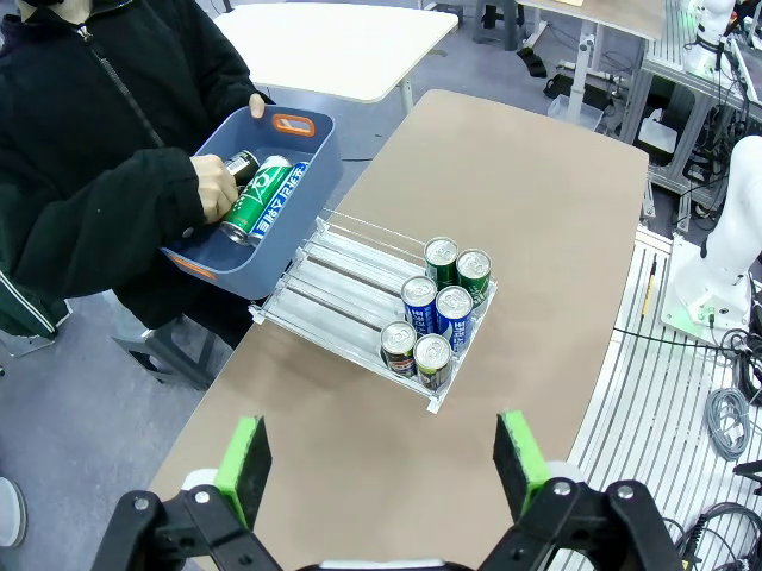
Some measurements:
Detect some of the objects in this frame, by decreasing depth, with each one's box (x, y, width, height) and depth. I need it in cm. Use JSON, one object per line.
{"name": "gray stool", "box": [473, 0, 45, 51], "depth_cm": 257.2}
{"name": "gray stool", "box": [104, 291, 113, 99], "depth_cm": 141.4}
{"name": "white table", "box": [214, 4, 243, 108], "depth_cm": 121.8}
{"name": "white metal rack", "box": [251, 211, 245, 202], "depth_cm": 78.4}
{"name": "green soda can", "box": [424, 237, 34, 54], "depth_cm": 62.9}
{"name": "green soda can", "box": [456, 250, 36, 57], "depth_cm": 61.0}
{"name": "blue soda can", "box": [401, 276, 36, 59], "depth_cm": 60.2}
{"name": "blue soda can", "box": [436, 286, 38, 68], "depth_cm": 58.4}
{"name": "blue soda can", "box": [249, 162, 59, 84], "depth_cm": 55.9}
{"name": "green soda can", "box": [221, 156, 72, 88], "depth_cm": 53.8}

